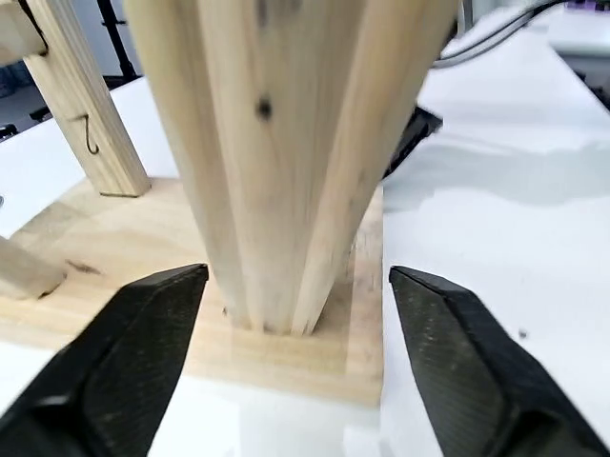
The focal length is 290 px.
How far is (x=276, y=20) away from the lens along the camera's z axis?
64 millimetres

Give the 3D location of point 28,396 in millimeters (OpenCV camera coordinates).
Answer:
(-53, 28, 54)

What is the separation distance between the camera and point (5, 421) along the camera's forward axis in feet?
0.165

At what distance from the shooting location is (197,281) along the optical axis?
8.9 centimetres

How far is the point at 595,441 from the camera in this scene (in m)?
0.049

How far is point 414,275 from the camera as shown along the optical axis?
0.085 m

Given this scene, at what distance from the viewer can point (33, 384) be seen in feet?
0.188

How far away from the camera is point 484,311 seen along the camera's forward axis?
0.063 metres

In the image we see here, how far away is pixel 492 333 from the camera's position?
5.9 centimetres

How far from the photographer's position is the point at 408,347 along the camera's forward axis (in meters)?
0.086
